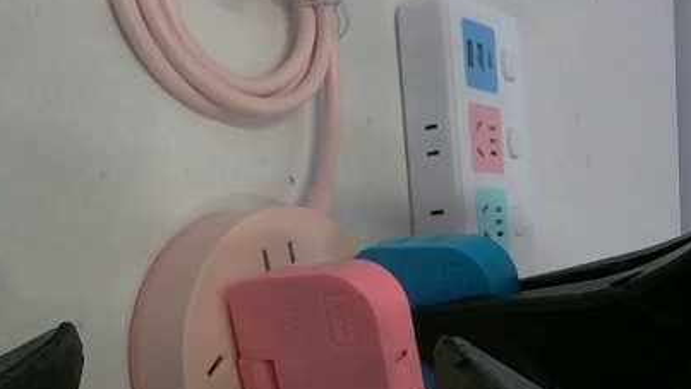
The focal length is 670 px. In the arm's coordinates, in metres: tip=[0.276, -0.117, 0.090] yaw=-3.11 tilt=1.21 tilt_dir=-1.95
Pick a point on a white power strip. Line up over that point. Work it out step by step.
White power strip: pixel (465, 125)
Going straight down, the gripper lands at: (74, 350)
Gap right in the image: about 0.179 m
Gap up in the image: about 0.112 m
Image right, in the arm's axes = (cos(yaw), sin(yaw)) = (cos(-3.11), sin(-3.11)) = (-1.000, -0.032)
Image up, in the arm's axes = (-sin(yaw), cos(yaw)) = (0.032, -1.000)
Move = gap right * image right + gap up * image up = 0.179 * (-1.000, -0.032) + 0.112 * (0.032, -1.000) = (-0.175, -0.118) m
Goal = tip + move = (0.276, -0.117) + (-0.175, -0.118) = (0.101, -0.235) m
Distance to move = sqrt((-0.175)^2 + (-0.118)^2) = 0.211 m
Lined up before the move (within 0.02 m)? 0.211 >= 0.02, so no
